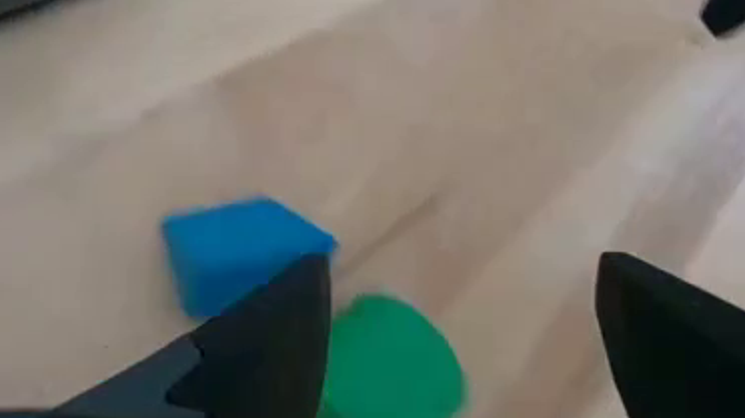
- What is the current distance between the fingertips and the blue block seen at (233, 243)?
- 5.8 cm
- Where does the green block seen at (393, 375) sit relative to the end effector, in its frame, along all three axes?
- 1.2 cm left / 3.3 cm down / 1.6 cm forward
